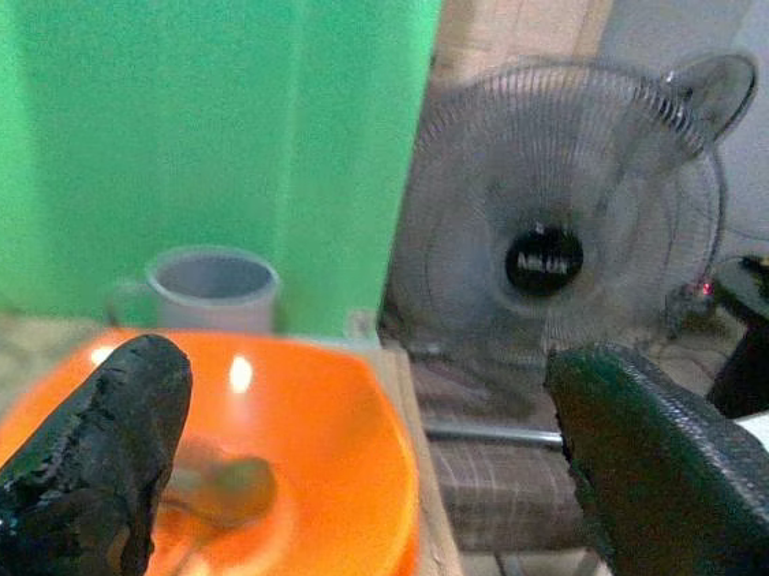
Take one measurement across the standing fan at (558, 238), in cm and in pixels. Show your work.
Physical span ≈ 39.6 cm
Endpoints: (531, 368), (596, 62)
Apparent span = √((596 − 531)² + (368 − 62)²) = 313 px
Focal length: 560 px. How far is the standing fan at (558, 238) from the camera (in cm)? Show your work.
Depth = focal length × physical span / apparent span = 560 × 39.6 / 313 = 70.8 cm
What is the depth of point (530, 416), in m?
0.78
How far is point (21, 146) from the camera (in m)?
0.35
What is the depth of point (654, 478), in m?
0.07
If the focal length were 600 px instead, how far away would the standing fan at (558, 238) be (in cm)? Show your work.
Depth = focal length × physical span / apparent span = 600 × 39.6 / 313 = 75.9 cm
